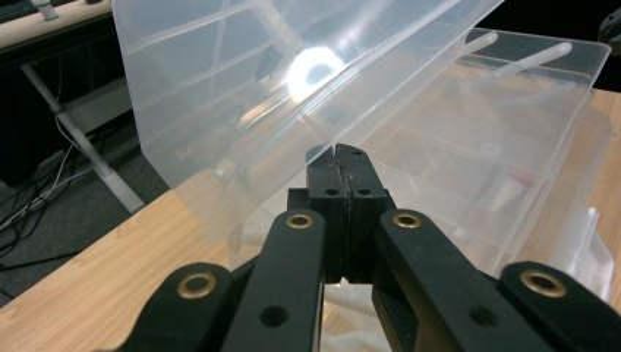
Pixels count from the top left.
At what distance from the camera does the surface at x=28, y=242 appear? Close to 1303 mm.
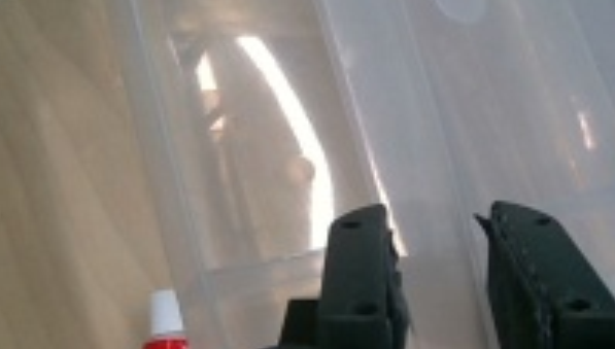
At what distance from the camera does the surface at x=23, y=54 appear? Close to 286 mm.
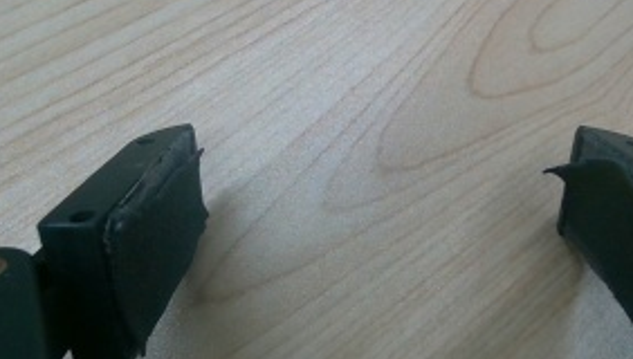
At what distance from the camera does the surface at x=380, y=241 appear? Close to 102 mm.
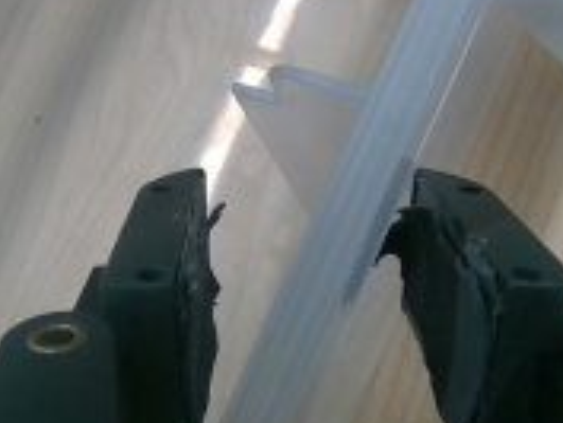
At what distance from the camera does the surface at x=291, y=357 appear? Close to 83 mm.
